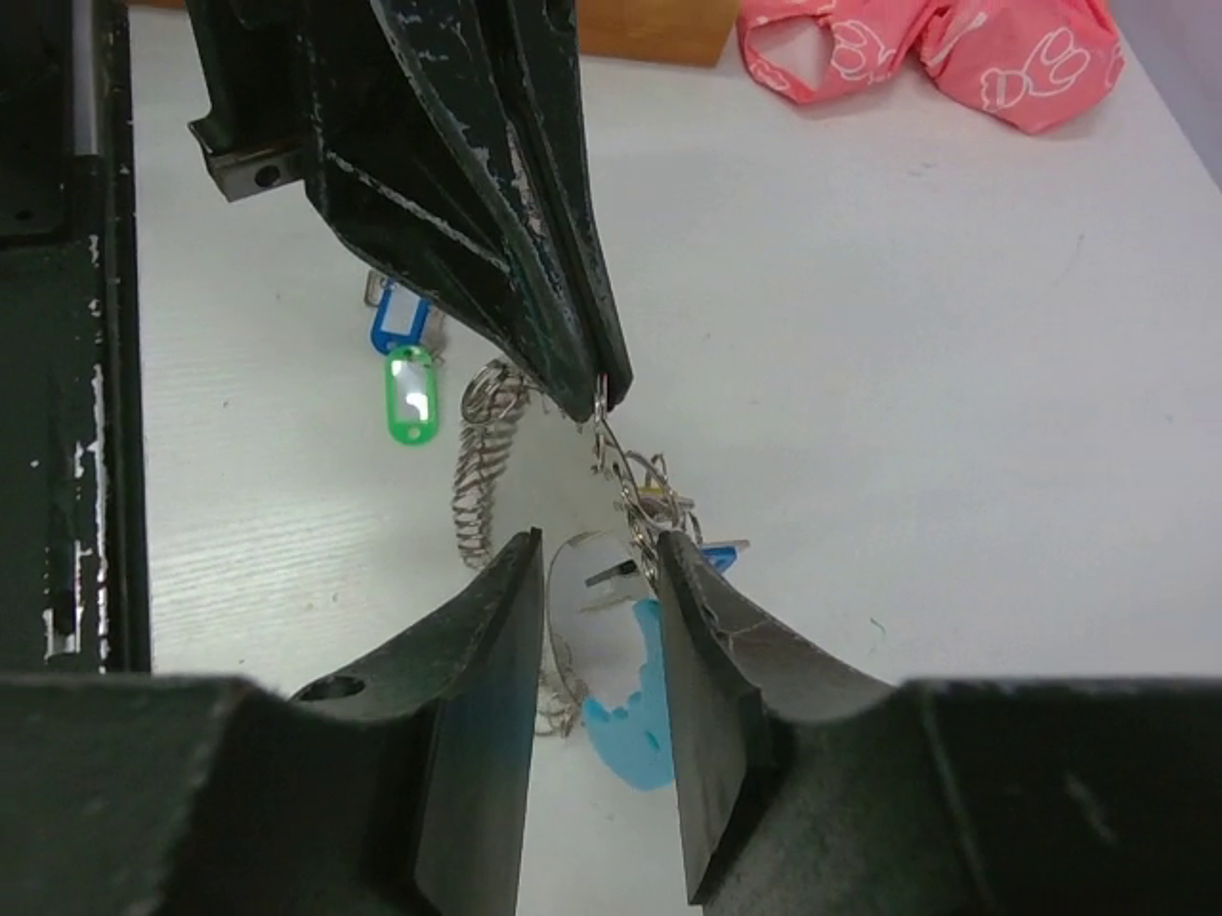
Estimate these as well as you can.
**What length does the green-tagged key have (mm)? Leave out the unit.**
47

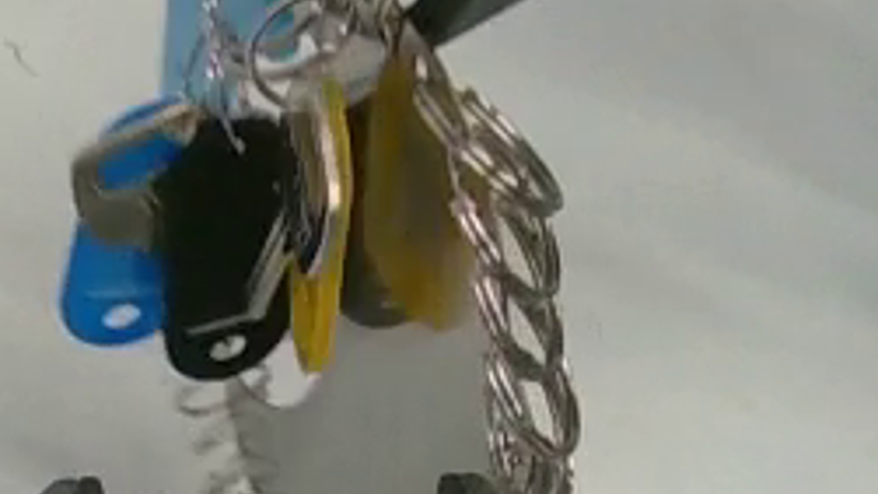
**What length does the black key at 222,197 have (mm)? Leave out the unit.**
34

